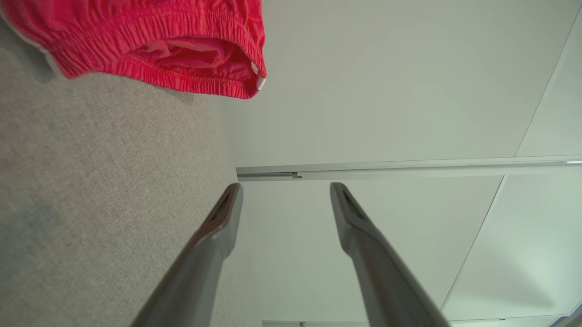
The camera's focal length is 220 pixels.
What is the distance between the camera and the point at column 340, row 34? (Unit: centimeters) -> 55.9 centimeters.
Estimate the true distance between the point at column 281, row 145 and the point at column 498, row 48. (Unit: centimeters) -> 60.3 centimeters.
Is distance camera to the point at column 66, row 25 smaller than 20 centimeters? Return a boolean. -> True
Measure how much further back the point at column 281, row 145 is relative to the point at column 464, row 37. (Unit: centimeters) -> 21.1 centimeters.
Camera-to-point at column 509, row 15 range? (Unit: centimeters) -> 47.0 centimeters.
